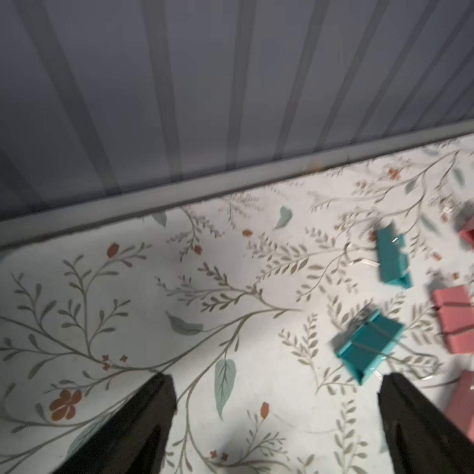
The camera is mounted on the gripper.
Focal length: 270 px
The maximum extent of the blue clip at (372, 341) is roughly 5.0 centimeters.
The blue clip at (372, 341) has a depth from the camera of 19.4 centimeters.
